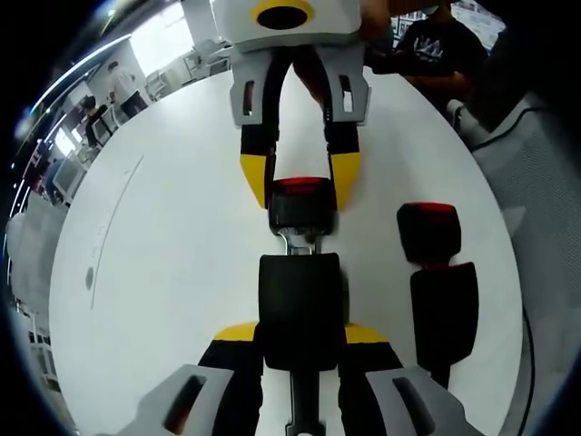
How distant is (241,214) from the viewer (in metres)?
0.169

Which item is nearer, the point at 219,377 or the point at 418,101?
the point at 219,377

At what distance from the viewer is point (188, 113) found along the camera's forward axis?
299mm

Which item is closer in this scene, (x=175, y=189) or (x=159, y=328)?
(x=159, y=328)

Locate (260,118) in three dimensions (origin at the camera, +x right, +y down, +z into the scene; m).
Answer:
(-0.027, -0.078, 0.115)

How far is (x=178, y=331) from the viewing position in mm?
128

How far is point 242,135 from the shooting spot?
4.85 inches

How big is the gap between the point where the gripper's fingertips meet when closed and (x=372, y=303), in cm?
5.1

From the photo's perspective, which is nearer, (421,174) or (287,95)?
(421,174)

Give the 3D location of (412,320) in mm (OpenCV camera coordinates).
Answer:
(85, 67, 115)

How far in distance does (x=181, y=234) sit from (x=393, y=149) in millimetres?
248

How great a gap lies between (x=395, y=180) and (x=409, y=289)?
105mm

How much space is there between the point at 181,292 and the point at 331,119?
184 mm

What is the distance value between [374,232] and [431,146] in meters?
0.161

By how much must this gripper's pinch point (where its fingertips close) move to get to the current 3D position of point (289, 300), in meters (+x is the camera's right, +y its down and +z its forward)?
(-0.009, -0.020, -0.014)

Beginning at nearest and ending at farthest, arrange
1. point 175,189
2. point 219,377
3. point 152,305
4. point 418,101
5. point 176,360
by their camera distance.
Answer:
point 219,377 < point 176,360 < point 152,305 < point 175,189 < point 418,101

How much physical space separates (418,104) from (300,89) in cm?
21.5

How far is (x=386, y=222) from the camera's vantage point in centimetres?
15.1

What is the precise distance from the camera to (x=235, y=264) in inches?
5.89

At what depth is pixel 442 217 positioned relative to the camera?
11.5 centimetres

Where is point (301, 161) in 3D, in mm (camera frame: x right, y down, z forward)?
(2, -72, 190)

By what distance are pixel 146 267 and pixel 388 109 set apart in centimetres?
38.1

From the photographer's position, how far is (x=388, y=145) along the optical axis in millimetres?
191

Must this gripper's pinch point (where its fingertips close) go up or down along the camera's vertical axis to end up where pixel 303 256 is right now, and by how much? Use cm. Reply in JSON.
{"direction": "up", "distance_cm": 4.4}

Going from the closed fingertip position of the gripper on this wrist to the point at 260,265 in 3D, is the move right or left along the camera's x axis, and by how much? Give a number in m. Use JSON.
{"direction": "left", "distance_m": 0.027}

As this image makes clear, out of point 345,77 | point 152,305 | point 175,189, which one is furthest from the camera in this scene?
point 175,189

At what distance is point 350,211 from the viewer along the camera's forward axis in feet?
0.522
